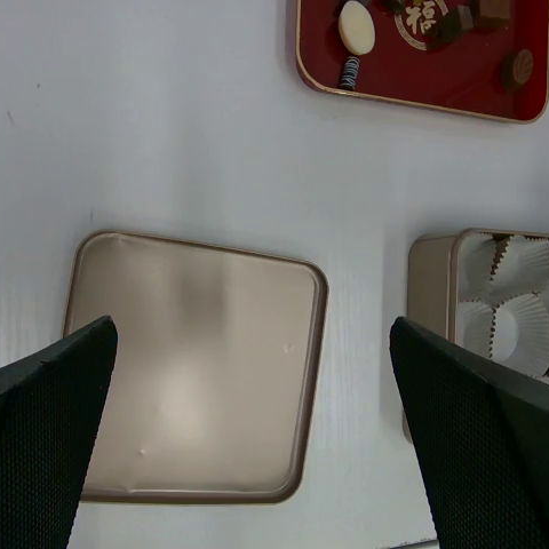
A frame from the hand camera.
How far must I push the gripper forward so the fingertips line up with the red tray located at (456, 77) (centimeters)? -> 30.2cm
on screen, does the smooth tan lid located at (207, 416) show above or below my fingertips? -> below
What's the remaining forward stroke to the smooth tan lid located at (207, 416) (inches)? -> 2.0in
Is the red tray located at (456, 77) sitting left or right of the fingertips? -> right
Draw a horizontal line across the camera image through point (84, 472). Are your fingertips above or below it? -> above
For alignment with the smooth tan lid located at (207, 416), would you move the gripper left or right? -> left
